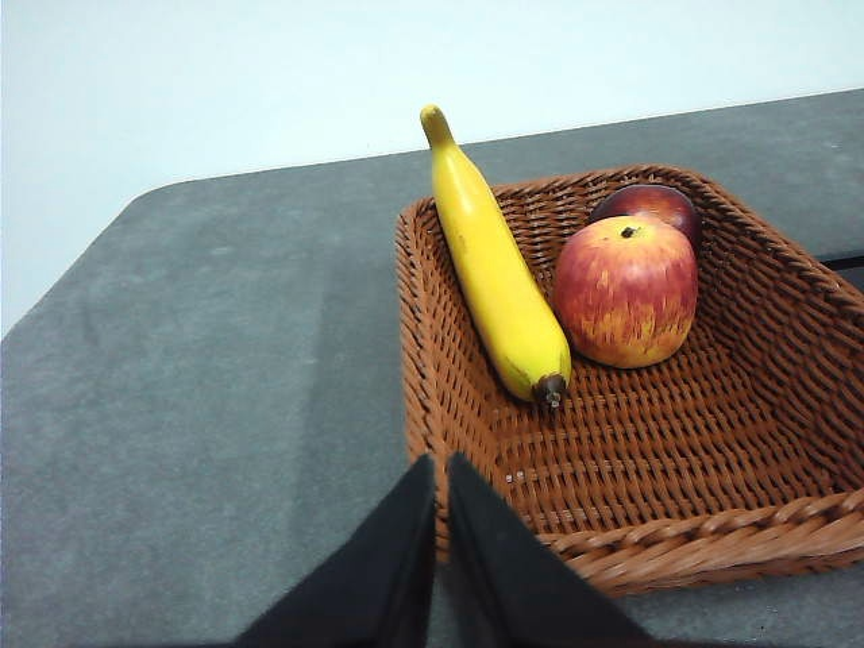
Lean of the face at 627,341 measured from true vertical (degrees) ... 10
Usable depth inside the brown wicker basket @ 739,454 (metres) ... 0.057
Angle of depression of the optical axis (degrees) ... 32
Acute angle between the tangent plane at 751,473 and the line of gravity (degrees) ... 89
